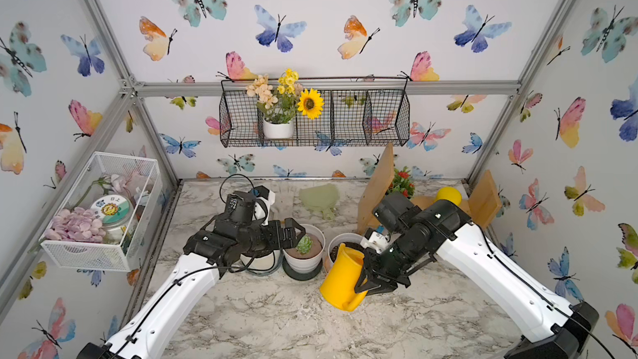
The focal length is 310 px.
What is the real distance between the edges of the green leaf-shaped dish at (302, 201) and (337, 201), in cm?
13.2
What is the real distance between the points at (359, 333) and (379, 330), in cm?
5.6
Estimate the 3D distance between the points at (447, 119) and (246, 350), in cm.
95.4
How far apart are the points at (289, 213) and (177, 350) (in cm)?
54.0
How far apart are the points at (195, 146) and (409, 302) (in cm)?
90.7
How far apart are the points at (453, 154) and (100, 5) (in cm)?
118.6
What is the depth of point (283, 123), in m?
0.91
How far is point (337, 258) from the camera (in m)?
0.73
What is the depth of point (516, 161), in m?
1.00
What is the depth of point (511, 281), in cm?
44.6
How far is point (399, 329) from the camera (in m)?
0.87
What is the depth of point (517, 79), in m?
0.94
